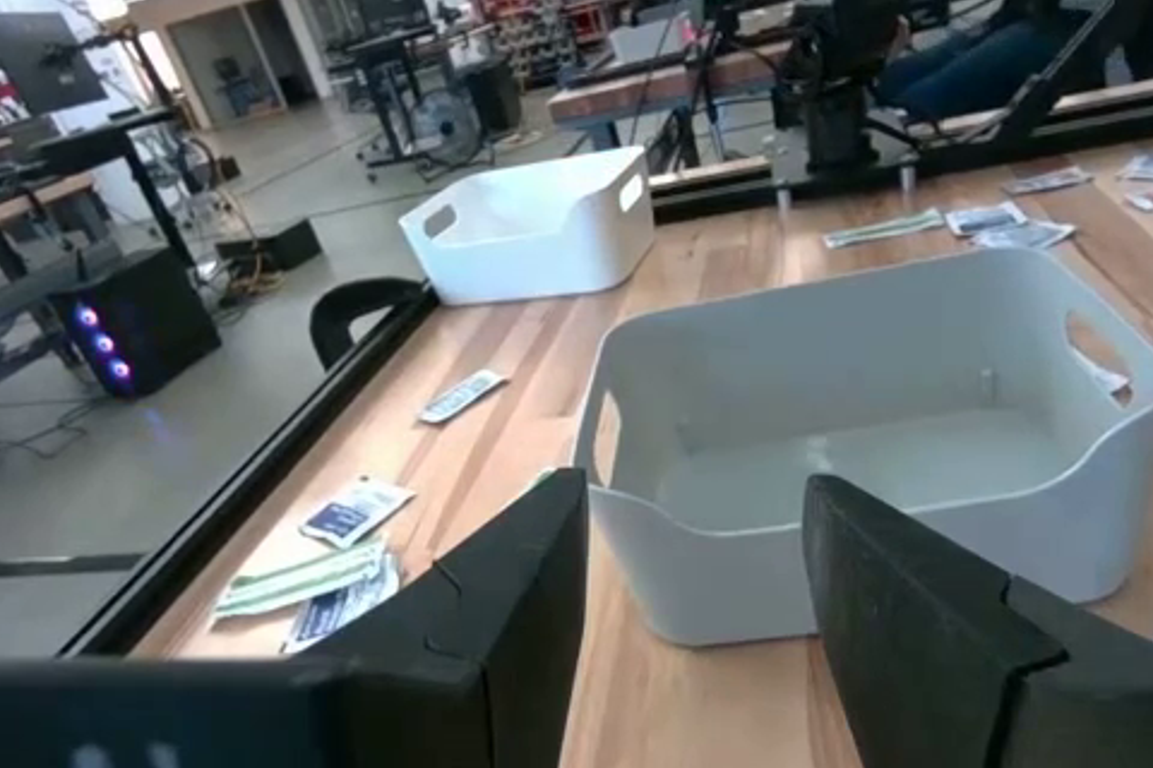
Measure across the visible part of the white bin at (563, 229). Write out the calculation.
Physical span ≈ 20.6 cm
Opposite edges: (417, 253), (651, 212)
Span in the image = √((651 − 417)² + (253 − 212)²) = 238 px
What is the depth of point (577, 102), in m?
1.271
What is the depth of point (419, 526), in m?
0.415
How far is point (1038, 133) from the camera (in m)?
0.666
